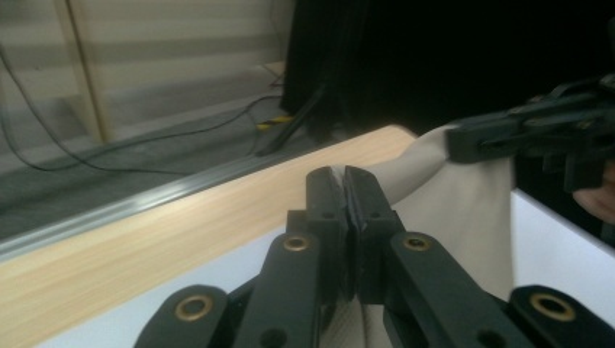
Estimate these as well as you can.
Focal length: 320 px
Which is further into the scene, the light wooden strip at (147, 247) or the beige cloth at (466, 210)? The light wooden strip.
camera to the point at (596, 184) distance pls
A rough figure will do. ~18 centimeters.
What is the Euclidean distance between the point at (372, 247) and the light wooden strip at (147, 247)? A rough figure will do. ~30 centimeters.
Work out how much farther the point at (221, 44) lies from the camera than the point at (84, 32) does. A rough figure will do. ~39 centimeters.
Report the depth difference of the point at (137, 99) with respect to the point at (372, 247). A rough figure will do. ~153 centimeters.
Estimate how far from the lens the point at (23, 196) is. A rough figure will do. ~106 centimeters.
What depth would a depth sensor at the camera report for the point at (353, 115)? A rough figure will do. ~150 centimeters.
